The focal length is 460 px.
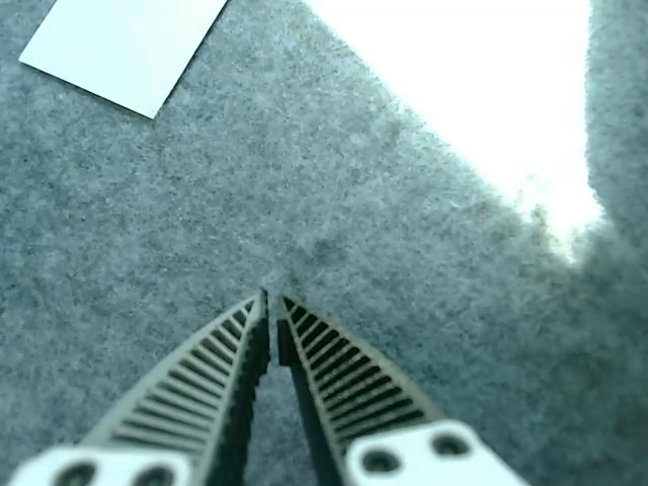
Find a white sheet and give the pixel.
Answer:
[123, 46]

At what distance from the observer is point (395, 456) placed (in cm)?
7.1

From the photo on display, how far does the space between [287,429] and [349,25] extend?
139 millimetres

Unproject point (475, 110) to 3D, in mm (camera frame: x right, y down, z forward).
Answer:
(54, -42, 154)

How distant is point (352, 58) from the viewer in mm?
165

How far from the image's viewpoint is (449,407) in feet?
0.434

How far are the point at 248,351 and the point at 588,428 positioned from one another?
0.105m

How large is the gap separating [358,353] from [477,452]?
0.104 ft

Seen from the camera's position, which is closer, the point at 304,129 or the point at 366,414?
the point at 366,414

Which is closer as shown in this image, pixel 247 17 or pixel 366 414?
pixel 366 414

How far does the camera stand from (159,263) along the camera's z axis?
15.2cm

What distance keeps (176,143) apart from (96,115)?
0.033m

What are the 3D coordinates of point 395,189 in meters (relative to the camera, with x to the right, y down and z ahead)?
(0.027, -0.016, 0.149)

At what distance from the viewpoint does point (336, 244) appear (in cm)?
14.8

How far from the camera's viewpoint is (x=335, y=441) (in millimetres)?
78

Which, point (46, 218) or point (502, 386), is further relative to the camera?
point (46, 218)

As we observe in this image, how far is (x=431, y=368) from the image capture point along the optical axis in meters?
0.136

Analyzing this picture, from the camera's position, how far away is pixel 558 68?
0.151 meters
